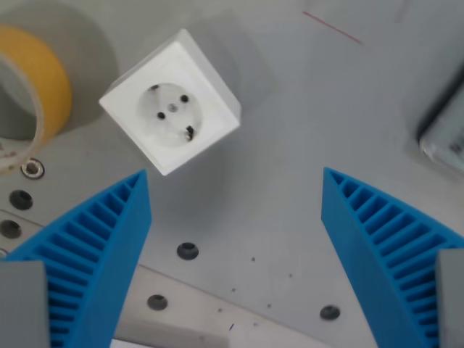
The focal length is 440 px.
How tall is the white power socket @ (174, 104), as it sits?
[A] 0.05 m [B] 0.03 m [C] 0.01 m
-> A
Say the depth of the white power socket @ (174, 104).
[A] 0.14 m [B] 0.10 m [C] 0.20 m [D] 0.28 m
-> D
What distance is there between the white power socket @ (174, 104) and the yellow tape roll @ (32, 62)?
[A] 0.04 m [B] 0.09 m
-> B
